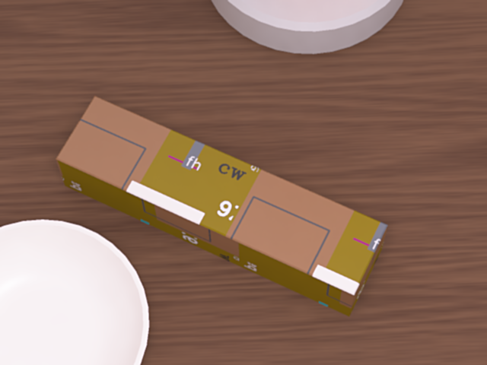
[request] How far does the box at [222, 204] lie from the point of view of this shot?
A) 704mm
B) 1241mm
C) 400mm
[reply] A) 704mm
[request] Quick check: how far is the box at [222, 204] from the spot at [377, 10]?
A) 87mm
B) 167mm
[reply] B) 167mm
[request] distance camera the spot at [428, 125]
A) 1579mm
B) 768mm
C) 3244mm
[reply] B) 768mm
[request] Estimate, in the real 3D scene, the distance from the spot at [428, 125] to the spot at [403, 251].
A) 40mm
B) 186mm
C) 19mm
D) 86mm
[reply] D) 86mm
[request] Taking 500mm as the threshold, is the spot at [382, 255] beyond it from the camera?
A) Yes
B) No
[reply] A) Yes
